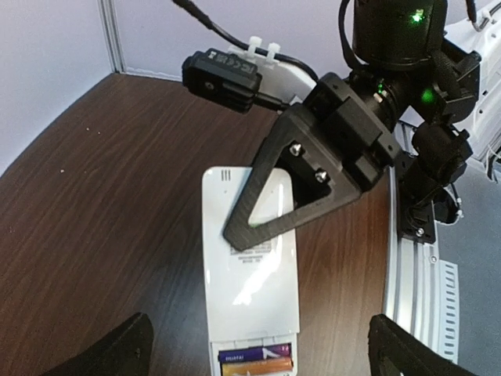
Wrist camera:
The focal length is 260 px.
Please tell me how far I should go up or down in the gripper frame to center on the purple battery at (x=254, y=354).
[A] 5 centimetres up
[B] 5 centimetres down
B
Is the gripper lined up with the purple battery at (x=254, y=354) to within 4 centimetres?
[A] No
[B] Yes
A
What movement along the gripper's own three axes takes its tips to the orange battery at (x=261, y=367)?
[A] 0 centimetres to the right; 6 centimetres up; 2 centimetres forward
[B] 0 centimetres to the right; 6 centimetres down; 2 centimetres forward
B
